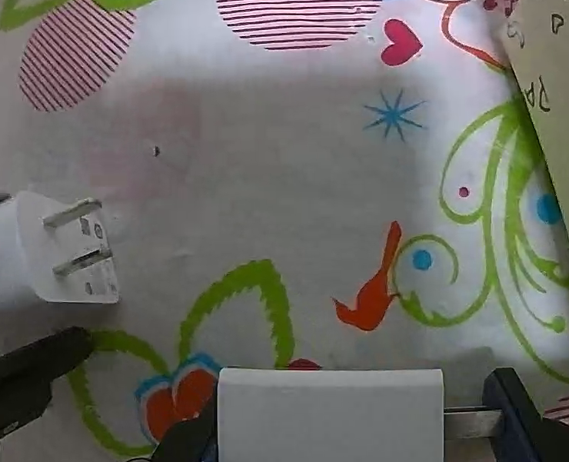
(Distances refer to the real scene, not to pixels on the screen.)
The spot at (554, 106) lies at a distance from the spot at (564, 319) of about 61 millimeters.
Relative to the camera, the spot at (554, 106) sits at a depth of 106 millimeters.
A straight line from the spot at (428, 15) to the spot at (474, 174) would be 59 millimeters long.
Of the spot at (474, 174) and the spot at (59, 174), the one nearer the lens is the spot at (474, 174).
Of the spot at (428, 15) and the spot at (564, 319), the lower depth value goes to the spot at (564, 319).
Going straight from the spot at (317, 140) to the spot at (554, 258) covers 78 millimeters.
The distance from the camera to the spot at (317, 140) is 139 millimeters.
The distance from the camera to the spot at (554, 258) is 120 millimeters.
